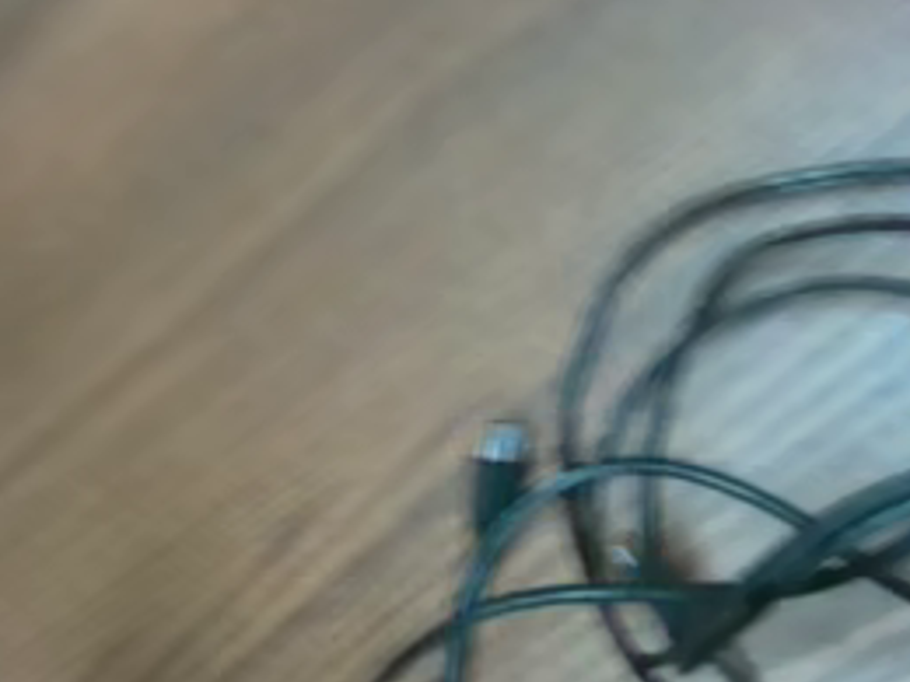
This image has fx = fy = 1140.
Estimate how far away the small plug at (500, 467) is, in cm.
37.6
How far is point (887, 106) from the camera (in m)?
0.32
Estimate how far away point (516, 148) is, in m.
0.37
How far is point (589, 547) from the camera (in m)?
0.35
